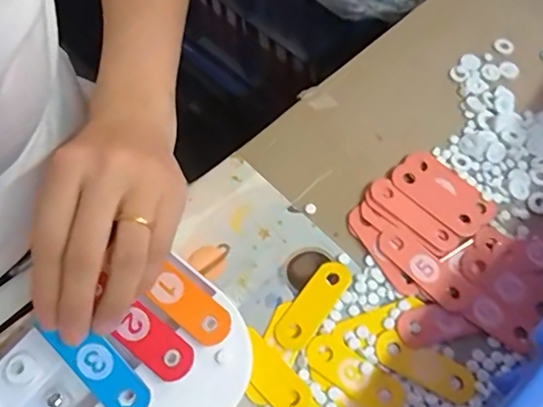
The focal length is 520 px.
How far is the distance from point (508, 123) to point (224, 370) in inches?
10.93

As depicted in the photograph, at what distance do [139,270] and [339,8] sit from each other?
329mm

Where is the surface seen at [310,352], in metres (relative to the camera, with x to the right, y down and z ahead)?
(0.024, 0.092, 0.319)

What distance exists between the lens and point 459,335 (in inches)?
12.88

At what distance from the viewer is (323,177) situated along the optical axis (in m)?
0.372

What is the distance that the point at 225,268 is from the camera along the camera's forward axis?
13.53 inches

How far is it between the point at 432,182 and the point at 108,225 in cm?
22.9

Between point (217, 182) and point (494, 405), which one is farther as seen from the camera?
point (217, 182)

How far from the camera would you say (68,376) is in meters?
0.299

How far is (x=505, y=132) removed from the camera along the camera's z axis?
386mm

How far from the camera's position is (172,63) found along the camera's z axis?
333 millimetres

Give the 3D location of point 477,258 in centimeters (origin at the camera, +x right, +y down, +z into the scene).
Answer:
(13.8, 3.7, 34.6)

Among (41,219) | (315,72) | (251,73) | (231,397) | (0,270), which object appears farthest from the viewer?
(251,73)

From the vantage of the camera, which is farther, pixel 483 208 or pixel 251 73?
pixel 251 73

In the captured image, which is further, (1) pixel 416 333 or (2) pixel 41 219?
(1) pixel 416 333

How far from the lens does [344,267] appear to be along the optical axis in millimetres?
341

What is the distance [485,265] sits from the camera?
34.4 centimetres

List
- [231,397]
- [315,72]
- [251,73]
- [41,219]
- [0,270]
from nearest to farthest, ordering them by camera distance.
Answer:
[41,219]
[231,397]
[0,270]
[315,72]
[251,73]

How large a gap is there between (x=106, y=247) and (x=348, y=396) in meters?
0.170

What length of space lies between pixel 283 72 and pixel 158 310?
474 millimetres

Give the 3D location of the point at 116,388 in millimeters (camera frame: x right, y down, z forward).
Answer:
(-81, 97, 269)

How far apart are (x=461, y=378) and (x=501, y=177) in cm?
14.8

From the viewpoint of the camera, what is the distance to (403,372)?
1.034 ft
